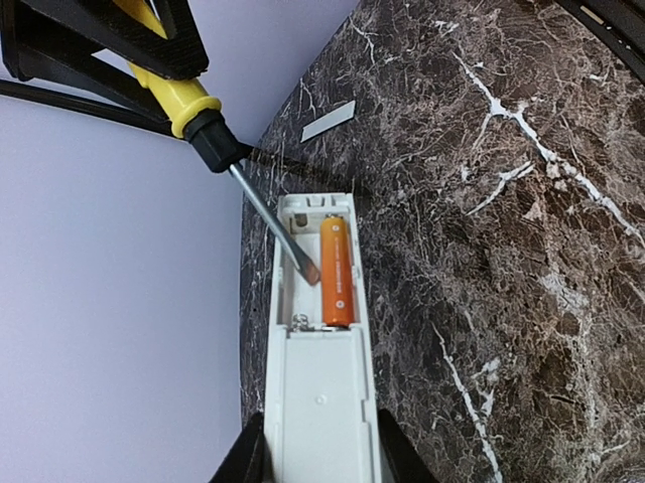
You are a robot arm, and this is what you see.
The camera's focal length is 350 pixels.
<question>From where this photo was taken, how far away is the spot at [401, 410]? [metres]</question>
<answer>0.282</answer>
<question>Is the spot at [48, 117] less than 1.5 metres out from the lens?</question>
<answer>Yes</answer>
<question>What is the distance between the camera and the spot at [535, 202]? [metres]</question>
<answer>0.216</answer>
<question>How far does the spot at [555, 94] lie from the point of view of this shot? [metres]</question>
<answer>0.206</answer>
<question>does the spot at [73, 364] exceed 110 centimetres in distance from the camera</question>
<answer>No</answer>
